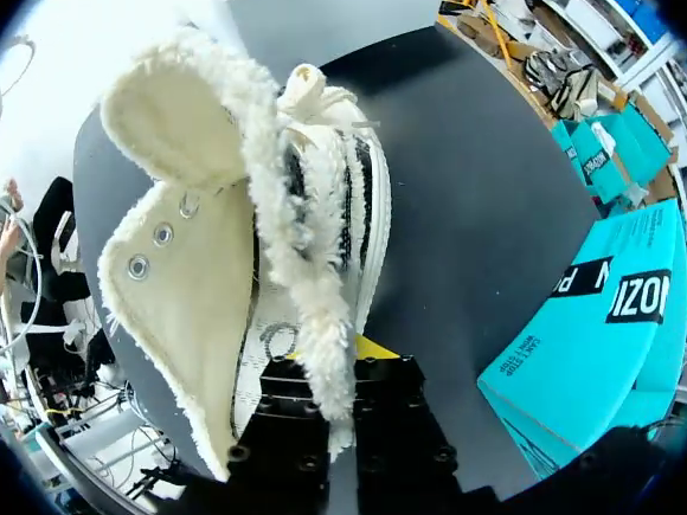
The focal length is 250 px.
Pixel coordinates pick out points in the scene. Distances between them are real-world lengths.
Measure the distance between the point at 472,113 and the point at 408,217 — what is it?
160mm

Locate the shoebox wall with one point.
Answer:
[580,330]

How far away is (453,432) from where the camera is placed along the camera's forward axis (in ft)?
0.663

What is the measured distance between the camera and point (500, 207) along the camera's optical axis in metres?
0.219

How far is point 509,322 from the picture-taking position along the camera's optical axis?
21.0cm

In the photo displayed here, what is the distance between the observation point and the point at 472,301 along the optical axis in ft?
0.699

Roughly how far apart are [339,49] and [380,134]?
13.4 cm

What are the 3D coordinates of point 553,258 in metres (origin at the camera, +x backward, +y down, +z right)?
(-0.212, 0.005, 0.242)

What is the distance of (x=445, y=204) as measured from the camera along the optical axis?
8.70 inches

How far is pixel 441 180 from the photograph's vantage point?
0.731 feet

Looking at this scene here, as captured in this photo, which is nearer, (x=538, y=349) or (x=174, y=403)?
(x=538, y=349)

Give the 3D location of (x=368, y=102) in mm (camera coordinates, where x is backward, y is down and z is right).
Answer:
(-232, -167, 27)

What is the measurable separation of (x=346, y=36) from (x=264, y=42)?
0.345 feet

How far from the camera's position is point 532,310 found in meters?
0.209

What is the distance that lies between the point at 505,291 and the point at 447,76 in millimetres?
265

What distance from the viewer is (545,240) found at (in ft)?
0.703

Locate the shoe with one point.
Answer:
(261, 259)

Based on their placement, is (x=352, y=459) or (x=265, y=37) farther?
(x=352, y=459)
